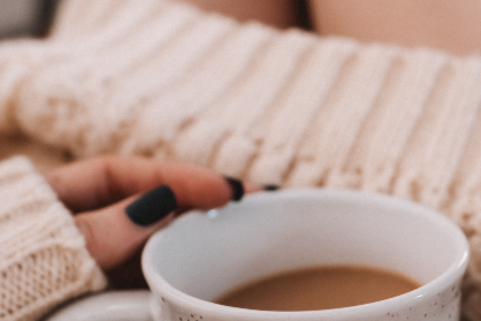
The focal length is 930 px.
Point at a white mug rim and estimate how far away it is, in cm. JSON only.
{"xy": [326, 313], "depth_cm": 23.6}
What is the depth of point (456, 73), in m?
0.352
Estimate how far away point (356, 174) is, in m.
0.337
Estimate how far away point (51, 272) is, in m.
0.287
